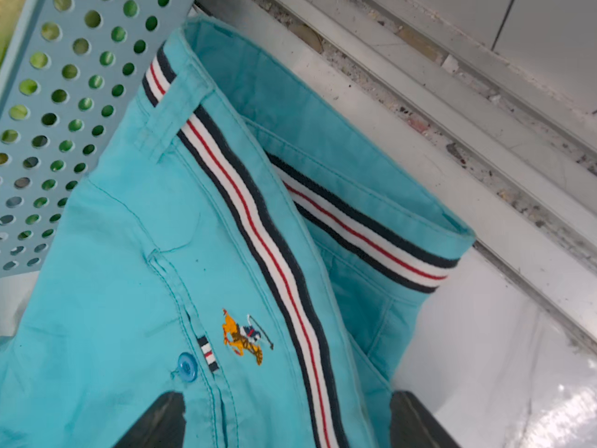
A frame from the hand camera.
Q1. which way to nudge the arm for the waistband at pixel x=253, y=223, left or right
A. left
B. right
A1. A. left

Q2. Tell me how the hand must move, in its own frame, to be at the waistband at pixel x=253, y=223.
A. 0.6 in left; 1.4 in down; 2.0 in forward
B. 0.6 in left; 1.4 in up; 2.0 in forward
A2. B. 0.6 in left; 1.4 in up; 2.0 in forward

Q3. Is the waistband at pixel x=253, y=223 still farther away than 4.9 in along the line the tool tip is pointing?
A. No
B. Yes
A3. A. No

